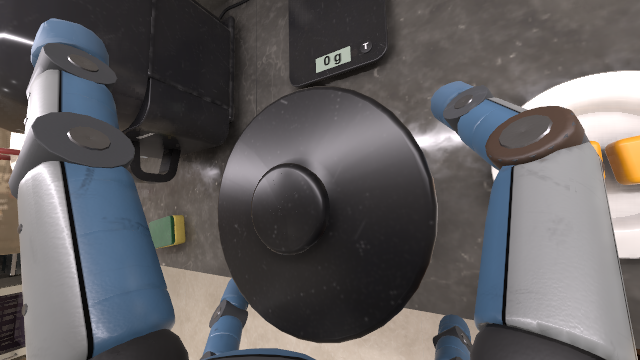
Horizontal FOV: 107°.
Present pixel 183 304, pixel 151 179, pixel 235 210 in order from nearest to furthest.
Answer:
pixel 235 210, pixel 151 179, pixel 183 304

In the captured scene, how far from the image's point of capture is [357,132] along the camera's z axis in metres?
0.125

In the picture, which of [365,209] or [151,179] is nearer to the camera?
[365,209]

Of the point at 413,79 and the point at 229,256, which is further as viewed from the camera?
the point at 413,79

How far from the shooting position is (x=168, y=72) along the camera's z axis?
0.377 meters

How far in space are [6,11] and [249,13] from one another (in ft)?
1.184

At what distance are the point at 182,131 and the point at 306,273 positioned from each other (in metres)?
0.375

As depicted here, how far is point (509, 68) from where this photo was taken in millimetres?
273

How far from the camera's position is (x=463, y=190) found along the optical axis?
0.285 metres

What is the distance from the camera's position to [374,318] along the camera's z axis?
0.113 metres

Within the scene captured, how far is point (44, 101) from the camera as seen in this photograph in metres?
0.069

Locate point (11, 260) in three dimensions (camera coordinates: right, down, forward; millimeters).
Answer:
(-2169, 566, 1684)

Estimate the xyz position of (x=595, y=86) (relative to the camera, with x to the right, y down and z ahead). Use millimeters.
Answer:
(260, -88, 226)

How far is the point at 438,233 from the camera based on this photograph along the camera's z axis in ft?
0.967

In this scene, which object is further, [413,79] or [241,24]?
[241,24]

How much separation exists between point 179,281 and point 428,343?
1.915 meters

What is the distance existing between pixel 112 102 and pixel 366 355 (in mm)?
1453

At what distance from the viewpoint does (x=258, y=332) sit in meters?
1.540

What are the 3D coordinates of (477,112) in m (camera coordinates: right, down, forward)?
(0.062, -0.026, 0.094)

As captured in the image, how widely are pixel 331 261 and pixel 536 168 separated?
0.093 meters

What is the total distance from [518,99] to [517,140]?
26.7 centimetres

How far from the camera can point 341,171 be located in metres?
0.126

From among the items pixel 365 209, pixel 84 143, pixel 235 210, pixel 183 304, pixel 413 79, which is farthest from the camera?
pixel 183 304
